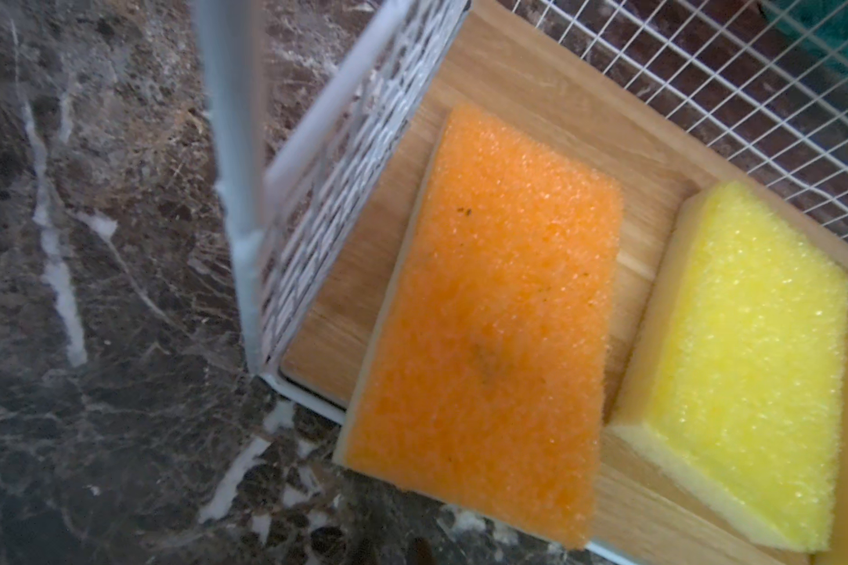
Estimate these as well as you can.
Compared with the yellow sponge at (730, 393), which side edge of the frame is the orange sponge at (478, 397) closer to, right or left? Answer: left
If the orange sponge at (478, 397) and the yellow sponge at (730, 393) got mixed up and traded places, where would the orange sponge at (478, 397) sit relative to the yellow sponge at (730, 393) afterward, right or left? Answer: right
